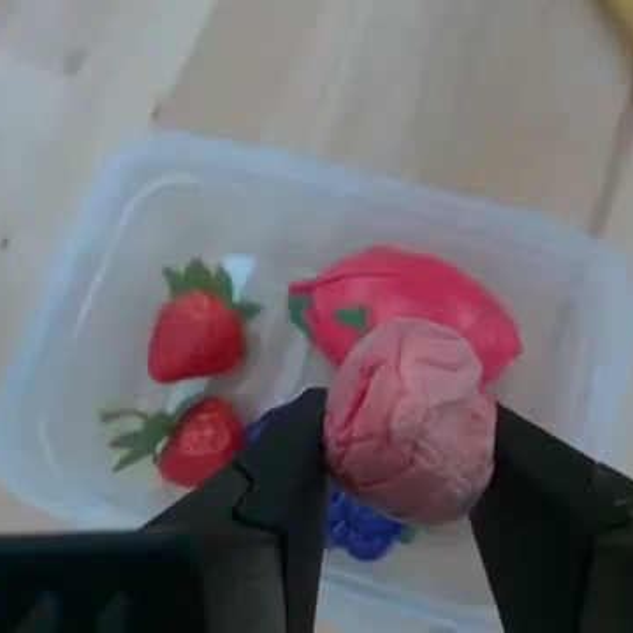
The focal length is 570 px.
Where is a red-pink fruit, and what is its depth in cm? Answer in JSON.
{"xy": [415, 291], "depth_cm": 17.0}
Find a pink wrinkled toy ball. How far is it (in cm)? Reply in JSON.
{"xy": [410, 419], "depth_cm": 7.4}
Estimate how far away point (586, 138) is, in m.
0.229
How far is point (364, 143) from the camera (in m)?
0.236
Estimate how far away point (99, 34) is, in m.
0.261
